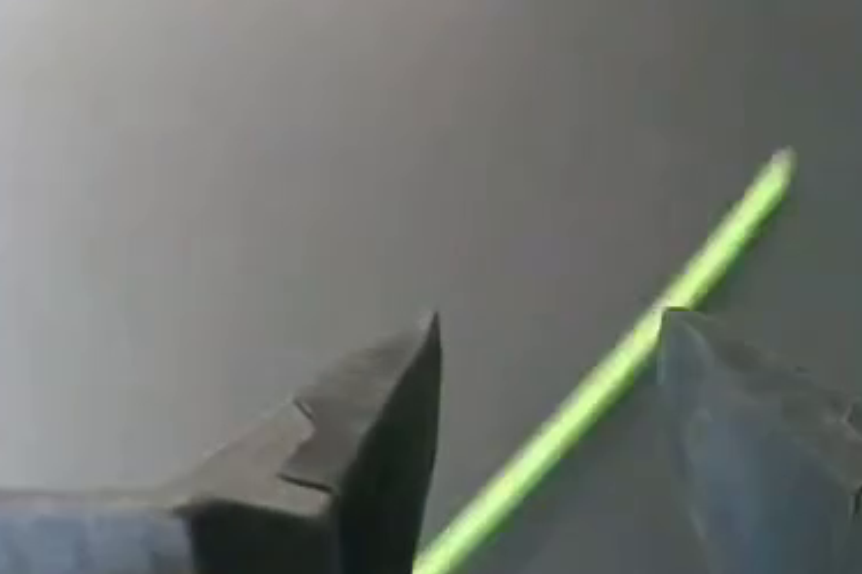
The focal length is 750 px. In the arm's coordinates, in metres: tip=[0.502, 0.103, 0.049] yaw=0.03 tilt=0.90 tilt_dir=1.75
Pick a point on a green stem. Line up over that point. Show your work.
Green stem: at (614, 383)
Where the gripper would land: (589, 441)
Offset right in the picture: about 0.006 m
Offset up in the picture: about 0.012 m
Picture right, in the arm's axes = (cos(yaw), sin(yaw)) = (cos(0.03), sin(0.03)) = (1.000, 0.030)
Picture up, in the arm's axes = (-sin(yaw), cos(yaw)) = (-0.030, 1.000)
Move = offset right * picture right + offset up * picture up = 0.006 * (1.000, 0.030) + 0.012 * (-0.030, 1.000) = (0.006, 0.012) m
Target = tip + move = (0.502, 0.103) + (0.006, 0.012) = (0.508, 0.115) m
Length of the move = sqrt(0.006^2 + 0.012^2) = 0.013 m
Lined up before moving (within 0.02 m)? 0.013 < 0.02, so yes
